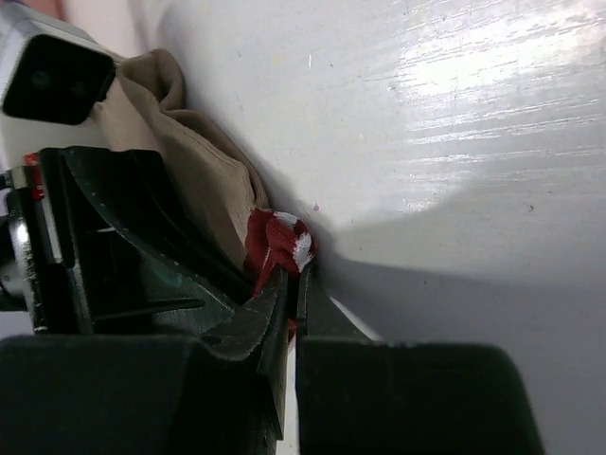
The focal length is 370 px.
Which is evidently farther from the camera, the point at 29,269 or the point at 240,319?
the point at 29,269

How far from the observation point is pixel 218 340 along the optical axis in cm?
7.4

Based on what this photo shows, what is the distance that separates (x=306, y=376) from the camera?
0.105 ft

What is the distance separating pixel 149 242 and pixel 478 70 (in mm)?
135

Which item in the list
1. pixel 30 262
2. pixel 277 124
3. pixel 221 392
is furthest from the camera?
pixel 30 262

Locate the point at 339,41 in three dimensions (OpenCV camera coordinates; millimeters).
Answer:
(8, -51, 102)

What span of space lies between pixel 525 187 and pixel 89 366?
0.082 meters

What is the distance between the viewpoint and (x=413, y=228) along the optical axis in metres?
0.104

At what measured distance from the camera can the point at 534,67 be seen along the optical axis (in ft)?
0.230

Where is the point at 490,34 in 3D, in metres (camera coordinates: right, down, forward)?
(0.036, -0.038, 0.074)

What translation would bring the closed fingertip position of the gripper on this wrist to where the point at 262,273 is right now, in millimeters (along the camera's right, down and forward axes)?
(-14, 1, 1)

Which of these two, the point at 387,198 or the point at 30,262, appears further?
the point at 30,262

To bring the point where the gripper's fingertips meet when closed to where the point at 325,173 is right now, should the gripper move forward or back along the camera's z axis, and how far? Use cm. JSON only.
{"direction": "back", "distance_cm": 2.4}

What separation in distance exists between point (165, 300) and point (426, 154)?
128mm

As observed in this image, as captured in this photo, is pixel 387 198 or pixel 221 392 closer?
pixel 221 392

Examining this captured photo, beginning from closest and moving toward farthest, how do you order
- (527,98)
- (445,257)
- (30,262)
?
(527,98) < (445,257) < (30,262)

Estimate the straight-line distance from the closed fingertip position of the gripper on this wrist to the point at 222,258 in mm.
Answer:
43

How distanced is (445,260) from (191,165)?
12.6 centimetres

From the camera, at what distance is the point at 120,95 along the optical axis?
0.192 m

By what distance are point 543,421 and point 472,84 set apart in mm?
84

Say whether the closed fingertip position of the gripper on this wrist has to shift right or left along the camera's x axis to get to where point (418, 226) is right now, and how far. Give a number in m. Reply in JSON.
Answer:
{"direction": "right", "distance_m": 0.035}

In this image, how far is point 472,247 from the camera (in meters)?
0.092

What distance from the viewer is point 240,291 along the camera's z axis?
0.161m

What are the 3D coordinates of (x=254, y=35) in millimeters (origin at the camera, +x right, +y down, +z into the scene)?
(-20, -66, 129)

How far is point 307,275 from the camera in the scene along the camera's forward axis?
0.127 metres

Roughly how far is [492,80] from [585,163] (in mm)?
24

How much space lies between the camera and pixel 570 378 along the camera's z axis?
8.4 cm
